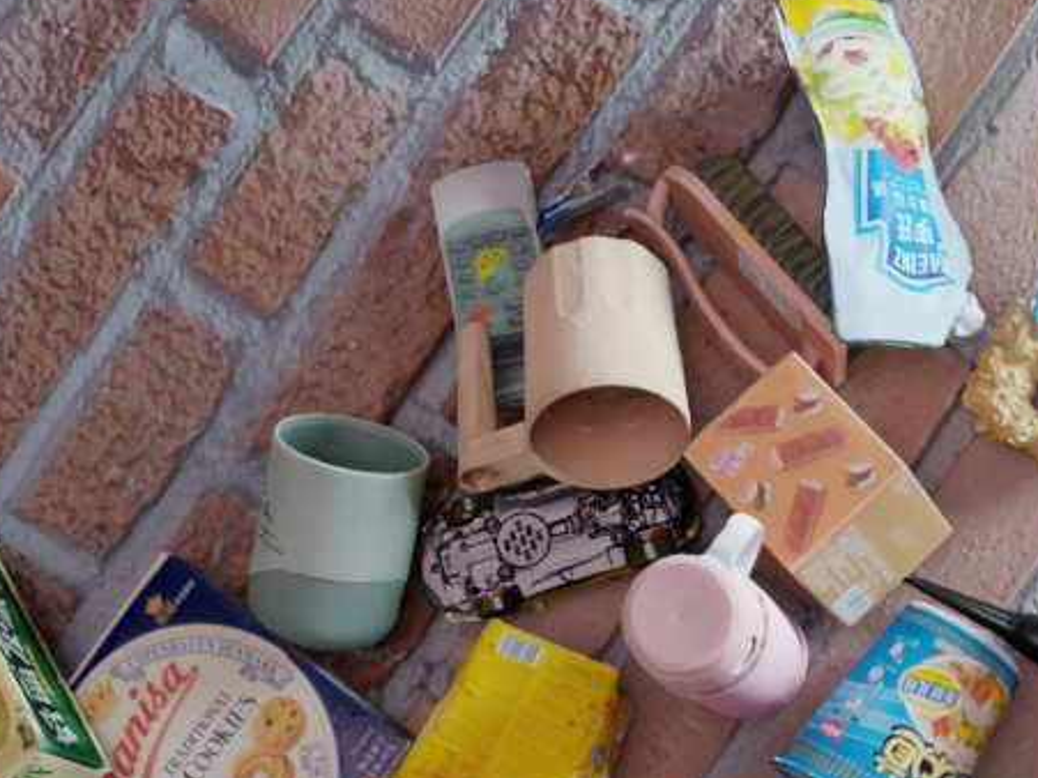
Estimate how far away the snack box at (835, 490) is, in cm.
107.1
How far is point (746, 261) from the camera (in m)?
1.08
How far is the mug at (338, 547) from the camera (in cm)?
112.6
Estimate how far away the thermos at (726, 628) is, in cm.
102.9
